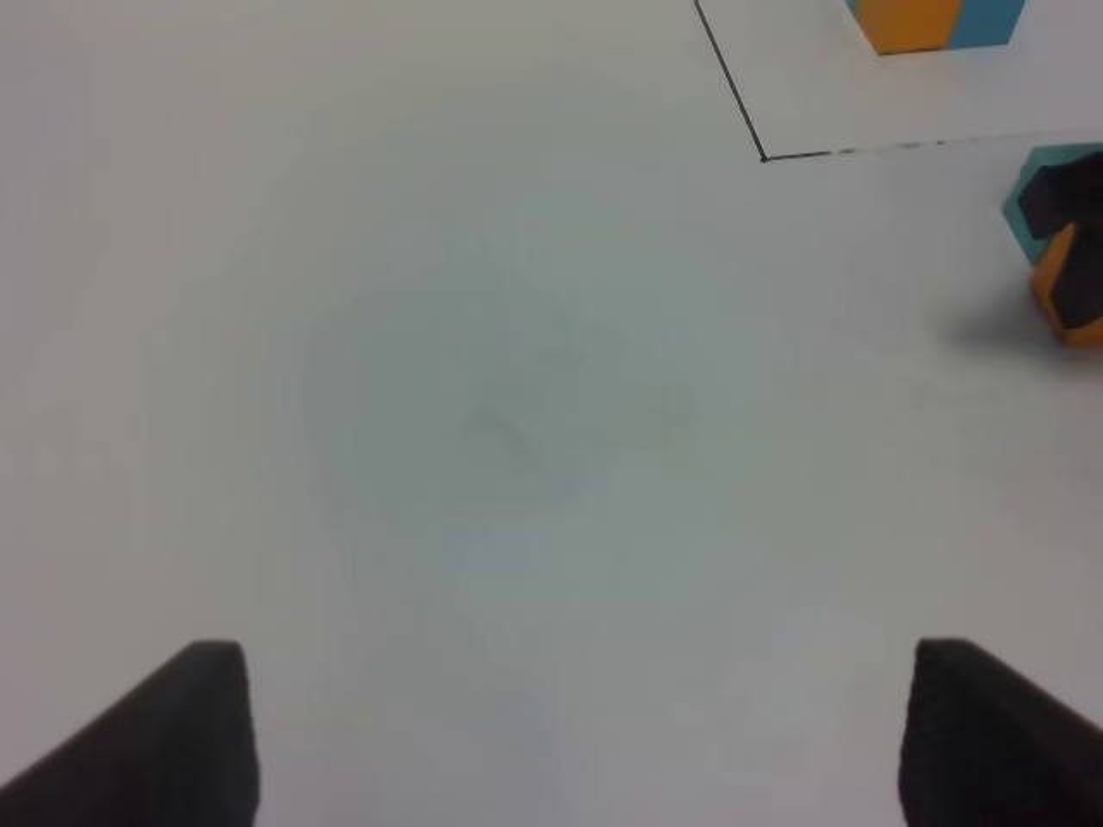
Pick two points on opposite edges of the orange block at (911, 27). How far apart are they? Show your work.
Real span ≈ 4.8 cm
Opposite edges: (862, 27), (953, 27)
Span in the image = 953 − 862 = 91 px
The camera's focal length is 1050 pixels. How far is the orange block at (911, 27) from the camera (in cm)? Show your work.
Depth = focal length × real span / span in the image = 1050 × 4.8 / 91 = 55.4 cm
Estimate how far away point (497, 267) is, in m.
0.489
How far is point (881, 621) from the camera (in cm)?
38.5
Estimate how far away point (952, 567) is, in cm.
39.7
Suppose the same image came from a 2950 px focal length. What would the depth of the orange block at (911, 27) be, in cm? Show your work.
Depth = focal length × real span / span in the image = 2950 × 4.8 / 91 = 155.6 cm
